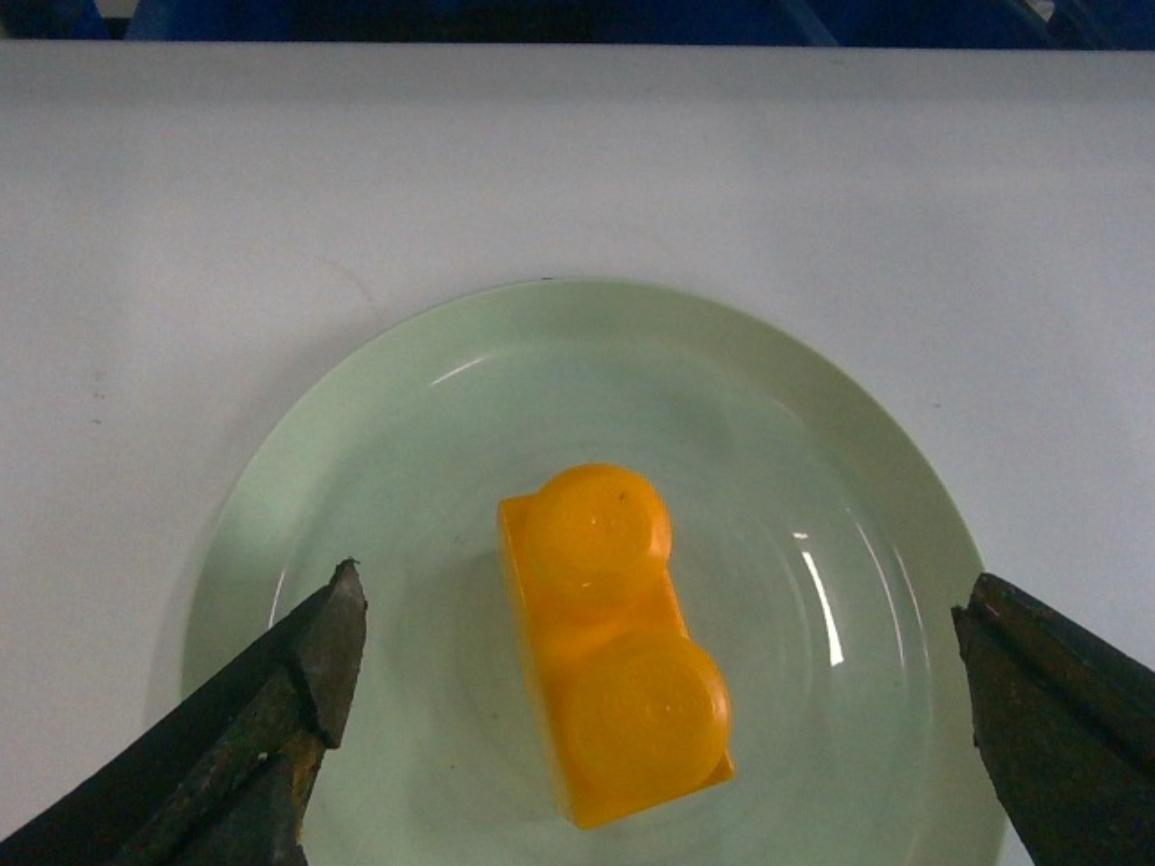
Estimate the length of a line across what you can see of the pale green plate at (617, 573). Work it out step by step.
True size ≈ 18.2 cm
Edges: (199, 573), (979, 573)
Apparent size = 979 - 199 = 780 px
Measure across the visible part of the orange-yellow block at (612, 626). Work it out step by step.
True size ≈ 5.6 cm
Edges: (572, 470), (659, 803)
Apparent size = √((659 - 572)² + (803 - 470)²) = 344 px
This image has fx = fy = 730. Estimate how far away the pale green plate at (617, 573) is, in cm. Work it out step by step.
Distance = focal length · true size / apparent size = 730 · 18.2 / 780 = 17.0 cm
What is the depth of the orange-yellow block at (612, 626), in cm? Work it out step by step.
Distance = focal length · true size / apparent size = 730 · 5.6 / 344 = 11.9 cm
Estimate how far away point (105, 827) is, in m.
0.062
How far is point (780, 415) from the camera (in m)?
0.206
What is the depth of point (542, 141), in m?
0.245
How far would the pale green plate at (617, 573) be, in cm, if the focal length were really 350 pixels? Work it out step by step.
Distance = focal length · true size / apparent size = 350 · 18.2 / 780 = 8.2 cm
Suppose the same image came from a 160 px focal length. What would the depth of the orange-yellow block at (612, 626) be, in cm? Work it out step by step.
Distance = focal length · true size / apparent size = 160 · 5.6 / 344 = 2.6 cm
